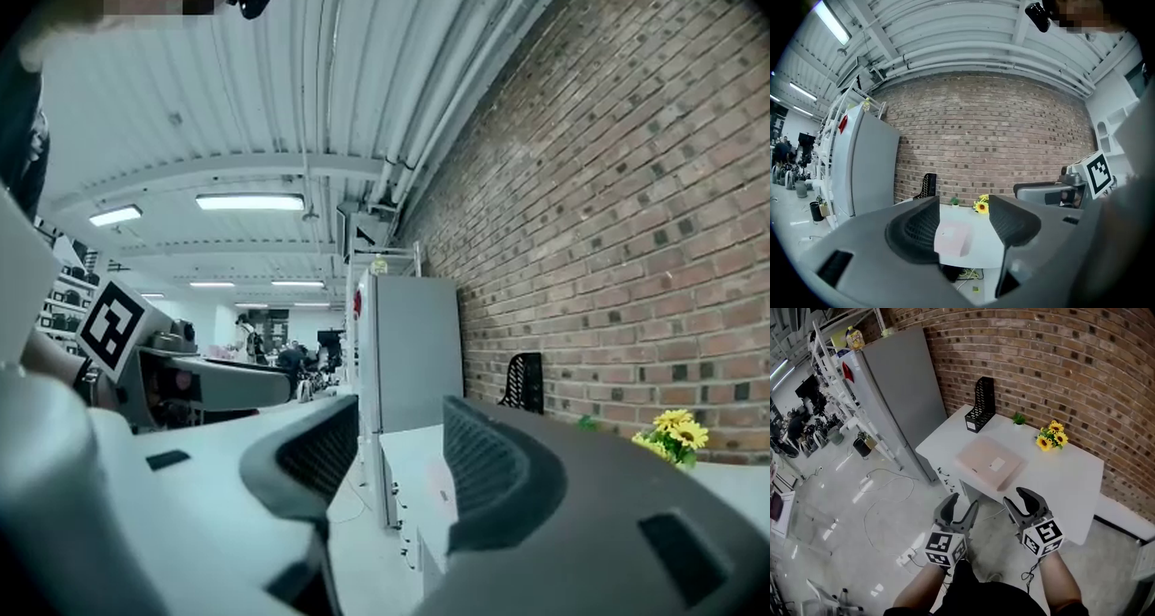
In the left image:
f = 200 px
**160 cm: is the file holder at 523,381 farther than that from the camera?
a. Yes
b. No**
b

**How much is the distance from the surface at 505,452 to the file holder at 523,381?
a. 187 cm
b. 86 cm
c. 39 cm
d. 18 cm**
b

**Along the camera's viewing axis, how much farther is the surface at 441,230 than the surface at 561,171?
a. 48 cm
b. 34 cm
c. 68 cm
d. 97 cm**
d

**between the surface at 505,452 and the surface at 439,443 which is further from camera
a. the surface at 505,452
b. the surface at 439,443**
b

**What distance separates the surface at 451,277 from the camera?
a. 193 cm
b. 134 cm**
b

